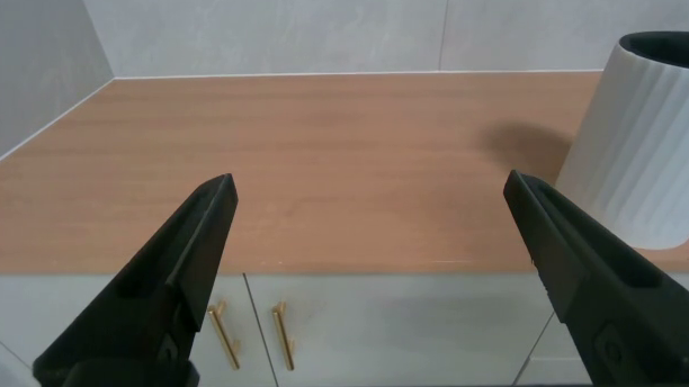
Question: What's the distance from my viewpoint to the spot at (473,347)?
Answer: About 52.1 centimeters.

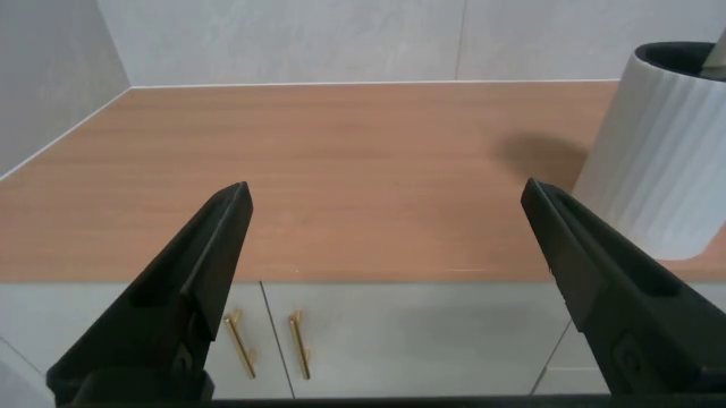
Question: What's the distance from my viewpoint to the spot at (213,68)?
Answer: About 84.8 centimeters.

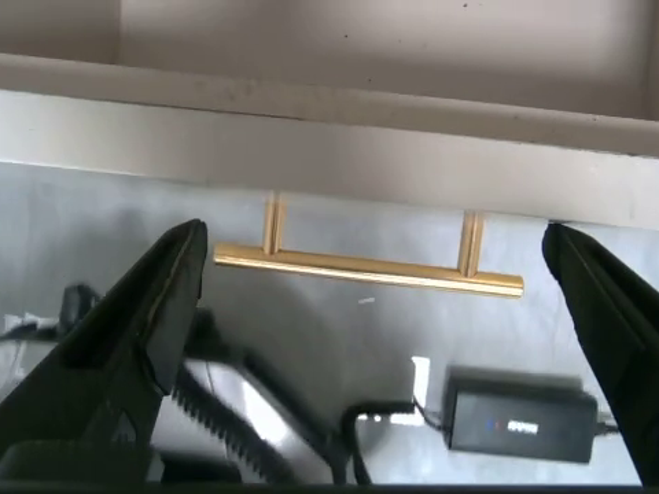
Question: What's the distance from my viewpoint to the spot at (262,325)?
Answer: About 69.0 centimeters.

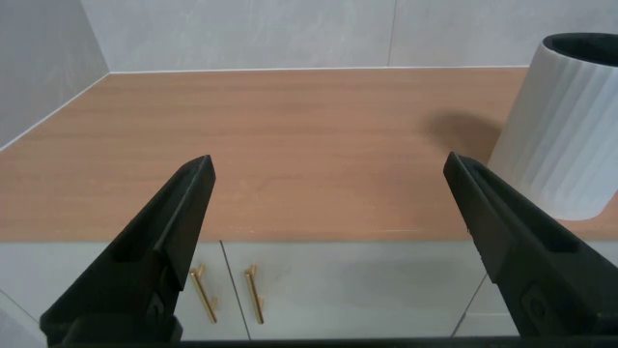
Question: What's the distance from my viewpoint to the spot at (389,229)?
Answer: About 38.6 centimeters.

